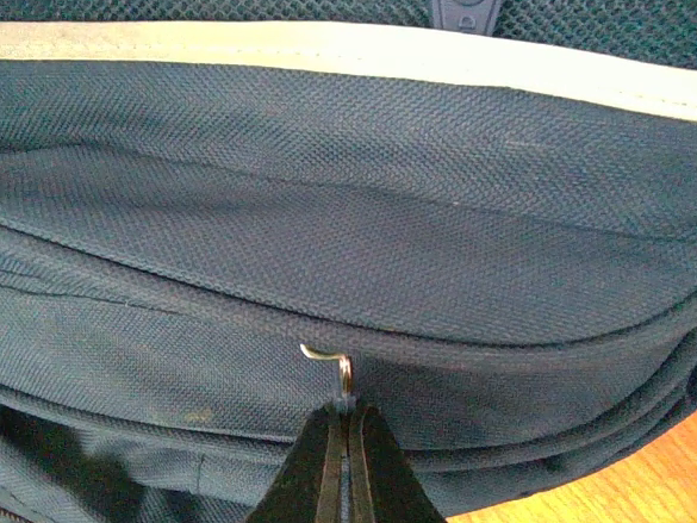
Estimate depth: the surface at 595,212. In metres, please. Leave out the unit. 0.090
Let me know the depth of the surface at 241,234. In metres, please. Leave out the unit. 0.091
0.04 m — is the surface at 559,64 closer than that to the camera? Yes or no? no
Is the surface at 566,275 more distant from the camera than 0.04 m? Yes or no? yes
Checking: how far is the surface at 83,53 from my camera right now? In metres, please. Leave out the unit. 0.095
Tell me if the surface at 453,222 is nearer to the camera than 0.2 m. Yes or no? yes
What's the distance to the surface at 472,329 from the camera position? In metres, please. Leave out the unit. 0.083
